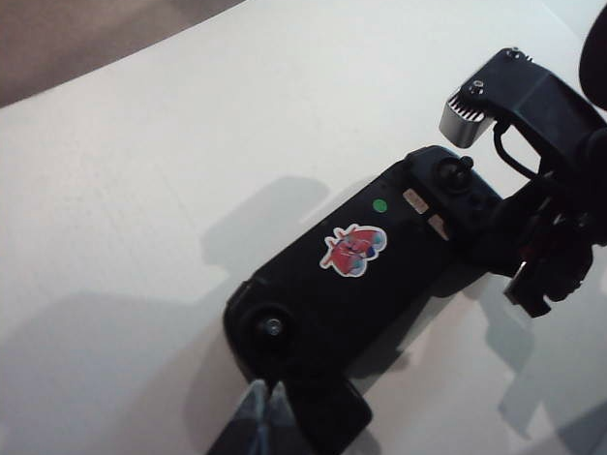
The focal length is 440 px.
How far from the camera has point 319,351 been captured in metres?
0.252

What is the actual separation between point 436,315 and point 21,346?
265mm

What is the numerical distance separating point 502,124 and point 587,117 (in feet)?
0.138

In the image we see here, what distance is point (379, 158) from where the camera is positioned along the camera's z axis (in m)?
0.352

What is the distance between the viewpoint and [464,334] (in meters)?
0.317

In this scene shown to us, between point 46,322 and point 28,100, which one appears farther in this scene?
point 28,100

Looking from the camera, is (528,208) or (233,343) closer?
(233,343)

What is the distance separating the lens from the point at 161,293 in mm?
282

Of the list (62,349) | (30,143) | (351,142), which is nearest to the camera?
(62,349)

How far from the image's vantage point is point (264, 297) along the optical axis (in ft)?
0.844

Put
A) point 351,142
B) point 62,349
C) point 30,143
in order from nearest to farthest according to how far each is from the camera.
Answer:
point 62,349 → point 30,143 → point 351,142

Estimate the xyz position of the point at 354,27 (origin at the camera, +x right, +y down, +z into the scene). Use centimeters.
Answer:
(4.6, -17.8, 39.2)

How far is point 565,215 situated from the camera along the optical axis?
23.5cm

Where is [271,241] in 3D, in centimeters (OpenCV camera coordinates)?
(-2.3, 1.0, 31.0)

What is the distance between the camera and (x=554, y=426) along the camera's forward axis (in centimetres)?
30.7

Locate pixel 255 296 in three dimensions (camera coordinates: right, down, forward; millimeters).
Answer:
(-28, 40, 256)

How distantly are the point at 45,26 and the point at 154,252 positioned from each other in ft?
3.412

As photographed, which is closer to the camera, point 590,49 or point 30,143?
point 590,49

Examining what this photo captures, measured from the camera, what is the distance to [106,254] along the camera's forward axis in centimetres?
28.2

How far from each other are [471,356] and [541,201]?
12.2cm

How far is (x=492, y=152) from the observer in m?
0.378

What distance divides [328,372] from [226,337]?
6.2 cm

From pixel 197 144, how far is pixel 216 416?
0.185 meters
